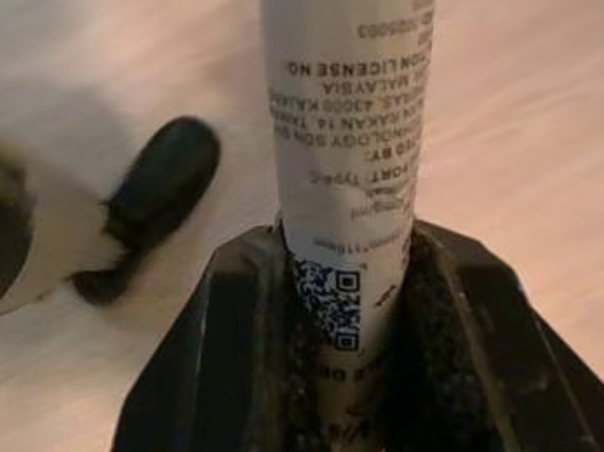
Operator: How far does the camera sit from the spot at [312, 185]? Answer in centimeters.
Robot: Around 7 cm.
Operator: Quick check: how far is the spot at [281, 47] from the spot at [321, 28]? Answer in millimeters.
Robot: It comes to 5 mm.
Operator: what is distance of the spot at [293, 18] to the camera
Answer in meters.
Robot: Maybe 0.06 m.
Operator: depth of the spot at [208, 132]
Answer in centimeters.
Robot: I'd estimate 62 cm.
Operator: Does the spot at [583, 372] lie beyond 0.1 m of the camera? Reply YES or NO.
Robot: NO
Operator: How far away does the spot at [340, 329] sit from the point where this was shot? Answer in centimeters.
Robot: Depth: 8 cm.
